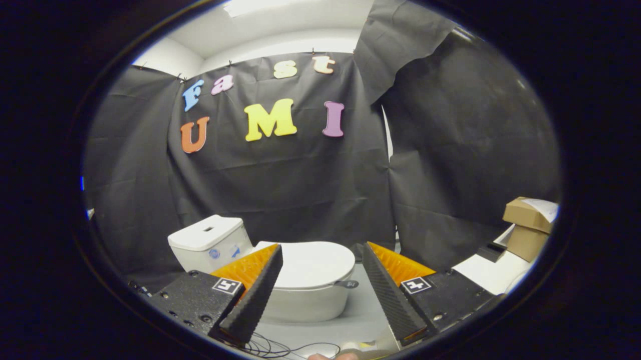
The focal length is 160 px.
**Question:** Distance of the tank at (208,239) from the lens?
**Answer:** 414 mm

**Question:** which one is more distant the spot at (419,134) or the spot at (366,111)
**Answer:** The spot at (366,111)

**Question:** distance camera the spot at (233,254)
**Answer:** 520 mm

